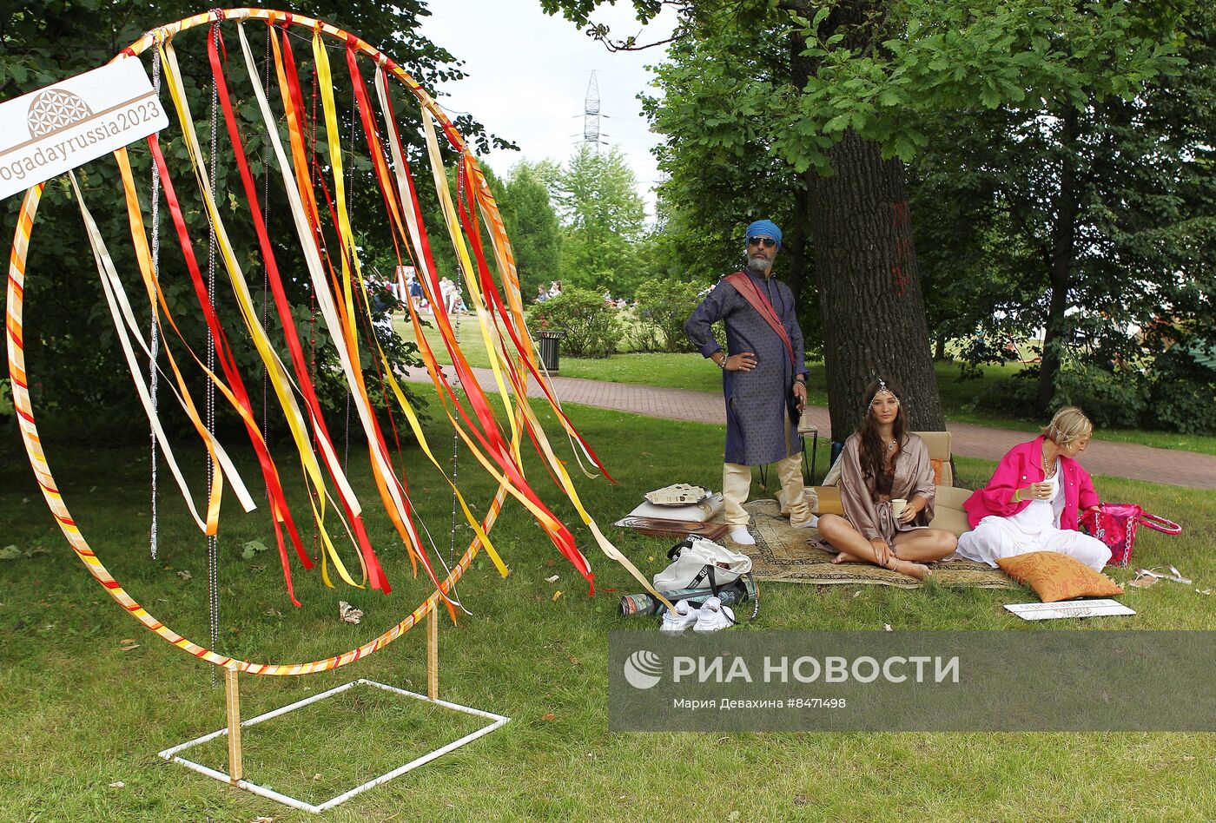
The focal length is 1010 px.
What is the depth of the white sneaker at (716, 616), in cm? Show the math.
Edge pixels: (694, 624), (734, 624)
True span across the line of sight ≈ 19.1 cm
Span in the image = 734 − 694 = 40 px
Distance = focal length × true span ÷ span in the image = 1010 × 19.1 ÷ 40 = 482.3 cm
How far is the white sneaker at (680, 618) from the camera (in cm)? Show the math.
Edge pixels: (662, 616), (698, 616)
True span across the line of sight ≈ 17.1 cm
Span in the image = 698 − 662 = 36 px
Distance = focal length × true span ÷ span in the image = 1010 × 17.1 ÷ 36 = 479.8 cm
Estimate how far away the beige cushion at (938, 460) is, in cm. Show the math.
Edge pixels: (937, 431), (938, 486)
True span across the line of sight ≈ 37.6 cm
Span in the image = √((938 − 937)² + (486 − 431)²) = 55 px
Distance = focal length × true span ÷ span in the image = 1010 × 37.6 ÷ 55 = 690.5 cm
